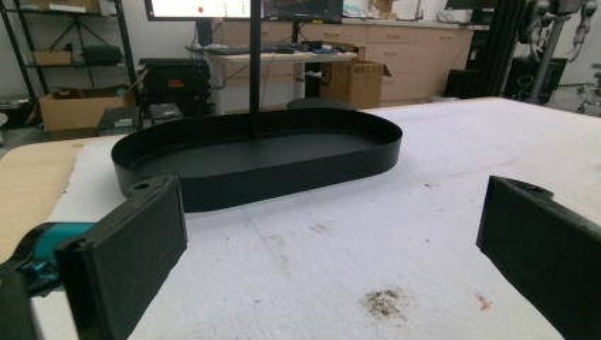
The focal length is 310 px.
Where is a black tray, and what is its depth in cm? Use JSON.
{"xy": [243, 163], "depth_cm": 32.4}
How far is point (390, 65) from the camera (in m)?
2.856
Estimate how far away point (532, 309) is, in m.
0.165
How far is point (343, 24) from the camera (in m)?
2.488
